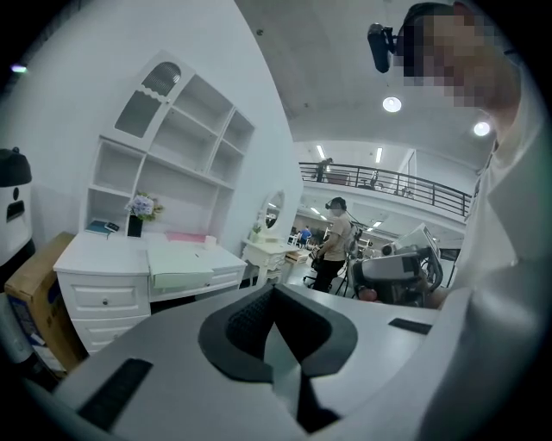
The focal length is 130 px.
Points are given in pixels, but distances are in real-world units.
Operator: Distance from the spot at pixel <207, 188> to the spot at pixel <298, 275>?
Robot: 263 cm
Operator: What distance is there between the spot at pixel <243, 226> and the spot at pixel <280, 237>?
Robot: 87 cm
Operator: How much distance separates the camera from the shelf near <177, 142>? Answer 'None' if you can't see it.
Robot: 76 cm
